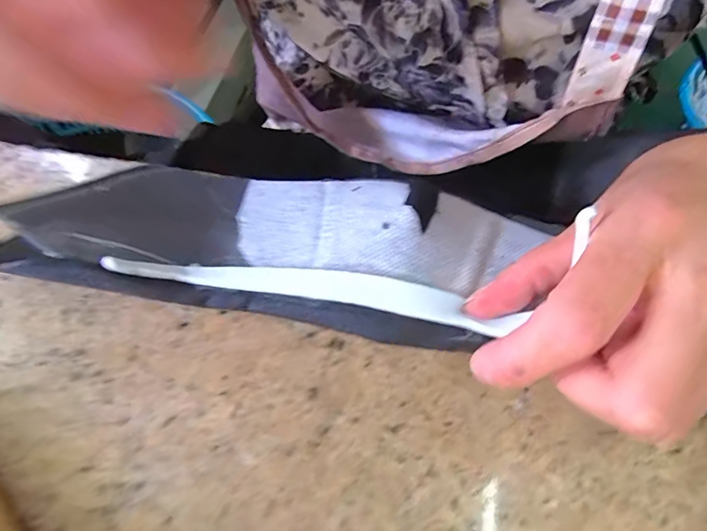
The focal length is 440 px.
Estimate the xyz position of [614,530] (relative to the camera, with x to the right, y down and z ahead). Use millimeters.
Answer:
(87, 88, 139)

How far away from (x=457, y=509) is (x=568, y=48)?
0.21 metres

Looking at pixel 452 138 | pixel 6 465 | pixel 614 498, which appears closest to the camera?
pixel 614 498

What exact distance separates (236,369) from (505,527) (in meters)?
0.11

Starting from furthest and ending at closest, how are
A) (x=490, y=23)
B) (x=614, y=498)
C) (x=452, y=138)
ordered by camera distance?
(x=452, y=138) → (x=490, y=23) → (x=614, y=498)

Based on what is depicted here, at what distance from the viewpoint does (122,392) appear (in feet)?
0.58

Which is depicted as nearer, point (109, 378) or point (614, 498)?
point (614, 498)

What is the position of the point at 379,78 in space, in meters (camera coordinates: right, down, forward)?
(0.016, -0.105, 0.244)

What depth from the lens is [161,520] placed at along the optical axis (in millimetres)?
155

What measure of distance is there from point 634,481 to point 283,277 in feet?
0.49

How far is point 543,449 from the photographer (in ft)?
0.50

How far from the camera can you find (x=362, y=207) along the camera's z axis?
7.36 inches

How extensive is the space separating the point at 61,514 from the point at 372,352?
11.8cm

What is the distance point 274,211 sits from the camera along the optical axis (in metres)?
0.21

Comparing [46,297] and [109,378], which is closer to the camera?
[109,378]

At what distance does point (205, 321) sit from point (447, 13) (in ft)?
0.58

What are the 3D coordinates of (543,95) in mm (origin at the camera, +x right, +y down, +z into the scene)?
(105, -93, 228)

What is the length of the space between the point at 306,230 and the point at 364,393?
0.07 meters

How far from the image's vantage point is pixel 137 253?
18.8 centimetres

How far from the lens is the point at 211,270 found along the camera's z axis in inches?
7.32

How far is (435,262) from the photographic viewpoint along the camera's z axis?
6.94 inches

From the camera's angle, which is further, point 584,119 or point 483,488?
point 584,119

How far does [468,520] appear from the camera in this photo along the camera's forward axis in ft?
0.47
